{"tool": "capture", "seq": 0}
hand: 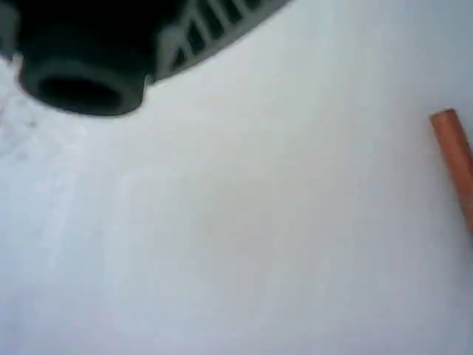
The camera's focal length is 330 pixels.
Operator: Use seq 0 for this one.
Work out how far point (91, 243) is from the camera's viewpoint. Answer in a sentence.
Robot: The scene depth at point (91, 243) is 9.2in.
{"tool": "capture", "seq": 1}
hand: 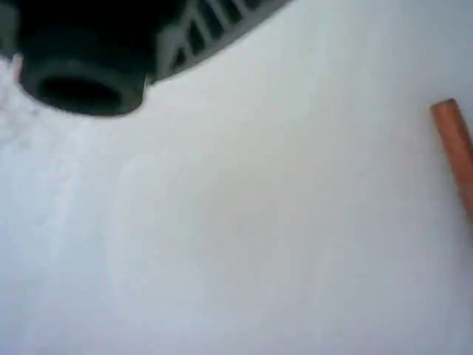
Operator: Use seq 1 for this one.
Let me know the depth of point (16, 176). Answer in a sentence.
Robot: From the look of it, point (16, 176) is 9.3in from the camera.
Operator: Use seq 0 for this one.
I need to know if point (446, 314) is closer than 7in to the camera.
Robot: no
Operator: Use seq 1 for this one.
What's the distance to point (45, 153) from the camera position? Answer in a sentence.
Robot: Along the camera's viewing axis, point (45, 153) is 9.4in out.
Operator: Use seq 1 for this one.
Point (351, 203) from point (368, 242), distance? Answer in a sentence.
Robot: The estimated distance from point (368, 242) to point (351, 203) is 1.2in.
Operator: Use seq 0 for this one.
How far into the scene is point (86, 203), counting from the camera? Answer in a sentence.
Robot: The depth of point (86, 203) is 9.3in.
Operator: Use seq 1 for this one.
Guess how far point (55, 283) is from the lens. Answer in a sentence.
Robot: Along the camera's viewing axis, point (55, 283) is 8.9in out.
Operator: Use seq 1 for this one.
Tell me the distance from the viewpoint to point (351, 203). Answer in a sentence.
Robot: The range from the camera to point (351, 203) is 9.3in.
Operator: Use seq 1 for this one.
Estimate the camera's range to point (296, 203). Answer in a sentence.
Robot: Point (296, 203) appears at a camera distance of 9.3in.
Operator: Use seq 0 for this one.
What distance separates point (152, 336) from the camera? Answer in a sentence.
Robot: The z-distance from the camera to point (152, 336) is 8.9in.
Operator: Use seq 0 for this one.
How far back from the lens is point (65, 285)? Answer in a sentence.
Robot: The range from the camera to point (65, 285) is 9.0in.
